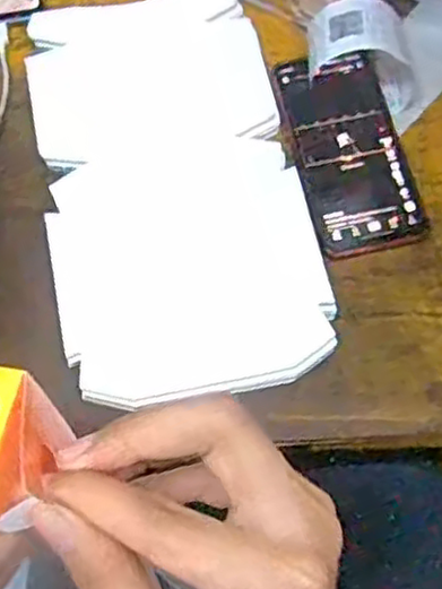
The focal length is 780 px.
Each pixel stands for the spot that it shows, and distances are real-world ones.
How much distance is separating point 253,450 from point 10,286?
1.129 feet

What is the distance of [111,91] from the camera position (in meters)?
0.603

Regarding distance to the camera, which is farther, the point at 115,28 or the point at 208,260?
the point at 115,28

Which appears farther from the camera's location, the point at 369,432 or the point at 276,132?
the point at 276,132

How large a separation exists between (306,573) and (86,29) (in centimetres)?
50.6

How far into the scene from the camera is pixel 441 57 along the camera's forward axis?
652 millimetres

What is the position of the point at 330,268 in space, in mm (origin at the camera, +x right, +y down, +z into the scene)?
(76, -18, 543)

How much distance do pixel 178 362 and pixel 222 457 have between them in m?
0.298

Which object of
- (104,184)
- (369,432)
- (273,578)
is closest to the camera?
(273,578)

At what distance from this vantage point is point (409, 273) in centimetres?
54.9

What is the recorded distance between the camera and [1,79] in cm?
60.8

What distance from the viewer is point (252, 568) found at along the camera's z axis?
0.720 ft

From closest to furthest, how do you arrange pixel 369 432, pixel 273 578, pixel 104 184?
pixel 273 578
pixel 369 432
pixel 104 184

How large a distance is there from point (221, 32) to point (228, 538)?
48.0 cm

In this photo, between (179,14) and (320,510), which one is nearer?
(320,510)

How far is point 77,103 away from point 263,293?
20.8 cm

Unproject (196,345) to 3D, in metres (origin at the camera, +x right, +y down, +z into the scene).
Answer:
(-0.017, 0.035, 0.530)

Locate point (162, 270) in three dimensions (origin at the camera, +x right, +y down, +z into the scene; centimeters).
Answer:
(-4.2, -1.7, 55.3)

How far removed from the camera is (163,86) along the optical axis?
1.992 ft

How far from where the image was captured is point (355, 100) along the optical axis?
0.603m

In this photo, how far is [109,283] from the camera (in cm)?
54.4

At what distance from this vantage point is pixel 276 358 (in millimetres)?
522

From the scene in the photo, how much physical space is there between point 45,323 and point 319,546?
0.335 meters
